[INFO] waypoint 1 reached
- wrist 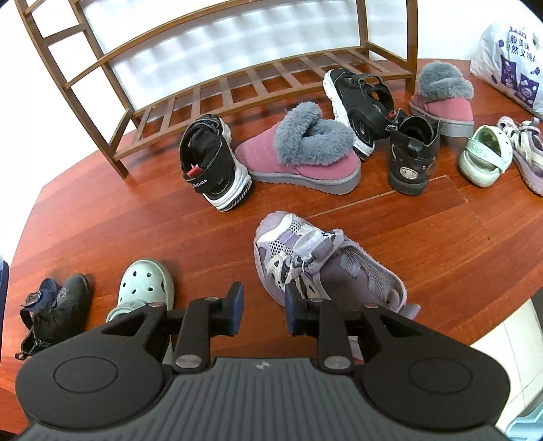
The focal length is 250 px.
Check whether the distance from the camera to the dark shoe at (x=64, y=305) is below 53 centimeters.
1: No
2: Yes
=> 2
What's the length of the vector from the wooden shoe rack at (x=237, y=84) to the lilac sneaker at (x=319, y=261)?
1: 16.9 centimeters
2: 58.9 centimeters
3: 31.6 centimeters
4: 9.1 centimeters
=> 2
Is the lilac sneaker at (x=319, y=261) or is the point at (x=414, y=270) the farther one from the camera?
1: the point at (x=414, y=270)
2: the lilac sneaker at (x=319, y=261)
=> 1
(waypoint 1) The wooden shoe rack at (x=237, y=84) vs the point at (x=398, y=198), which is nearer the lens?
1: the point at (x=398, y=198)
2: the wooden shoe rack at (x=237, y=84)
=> 1
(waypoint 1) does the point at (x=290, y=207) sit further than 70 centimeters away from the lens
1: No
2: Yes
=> 1
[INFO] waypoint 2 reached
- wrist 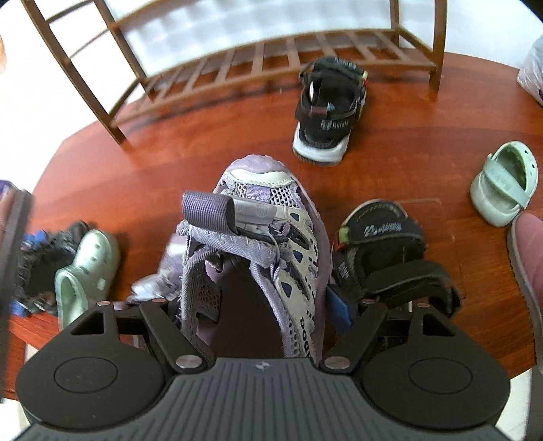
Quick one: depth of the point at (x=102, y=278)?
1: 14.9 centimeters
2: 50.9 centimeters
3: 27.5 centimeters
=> 3
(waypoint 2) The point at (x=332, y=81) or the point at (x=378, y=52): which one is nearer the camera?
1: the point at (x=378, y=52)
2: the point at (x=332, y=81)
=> 2
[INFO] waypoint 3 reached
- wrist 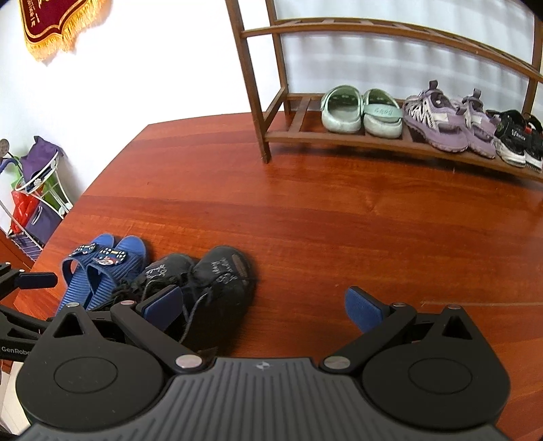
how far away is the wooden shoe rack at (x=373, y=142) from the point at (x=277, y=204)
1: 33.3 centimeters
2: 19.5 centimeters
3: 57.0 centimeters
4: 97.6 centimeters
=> 2
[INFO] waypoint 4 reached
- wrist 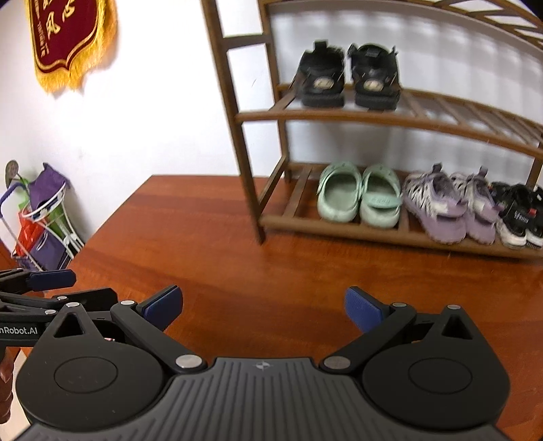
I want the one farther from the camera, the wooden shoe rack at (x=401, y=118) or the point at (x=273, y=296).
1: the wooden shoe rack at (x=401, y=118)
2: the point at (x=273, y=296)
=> 2
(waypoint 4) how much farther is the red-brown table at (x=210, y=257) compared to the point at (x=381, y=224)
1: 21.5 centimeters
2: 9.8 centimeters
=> 2
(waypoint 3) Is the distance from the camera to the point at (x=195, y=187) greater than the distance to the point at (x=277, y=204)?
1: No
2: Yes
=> 2
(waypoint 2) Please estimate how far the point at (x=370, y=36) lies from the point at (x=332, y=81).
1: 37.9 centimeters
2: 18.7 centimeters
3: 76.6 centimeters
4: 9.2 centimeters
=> 1
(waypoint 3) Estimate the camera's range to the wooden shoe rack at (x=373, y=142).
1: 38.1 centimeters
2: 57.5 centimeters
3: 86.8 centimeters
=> 1
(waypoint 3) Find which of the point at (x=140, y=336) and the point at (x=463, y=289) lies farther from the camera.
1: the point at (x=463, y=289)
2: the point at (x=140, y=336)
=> 1
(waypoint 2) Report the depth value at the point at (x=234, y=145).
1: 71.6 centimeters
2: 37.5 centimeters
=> 2
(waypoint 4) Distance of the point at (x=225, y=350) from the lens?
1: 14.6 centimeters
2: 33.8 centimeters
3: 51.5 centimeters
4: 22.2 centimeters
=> 2
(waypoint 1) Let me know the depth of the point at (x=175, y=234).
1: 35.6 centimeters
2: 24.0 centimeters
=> 1
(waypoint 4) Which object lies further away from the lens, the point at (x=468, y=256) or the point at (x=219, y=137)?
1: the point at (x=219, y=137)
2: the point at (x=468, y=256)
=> 1
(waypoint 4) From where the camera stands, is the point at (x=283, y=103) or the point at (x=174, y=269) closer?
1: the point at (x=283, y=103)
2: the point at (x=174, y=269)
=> 1
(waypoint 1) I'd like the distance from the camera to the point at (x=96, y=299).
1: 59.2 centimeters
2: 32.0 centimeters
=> 2
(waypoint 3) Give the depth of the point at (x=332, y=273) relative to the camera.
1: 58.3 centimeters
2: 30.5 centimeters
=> 2
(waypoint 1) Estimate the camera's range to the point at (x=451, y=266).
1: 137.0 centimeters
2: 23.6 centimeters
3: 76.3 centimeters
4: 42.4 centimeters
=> 2
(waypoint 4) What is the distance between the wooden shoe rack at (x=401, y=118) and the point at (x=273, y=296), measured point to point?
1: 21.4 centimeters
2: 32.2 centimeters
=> 2
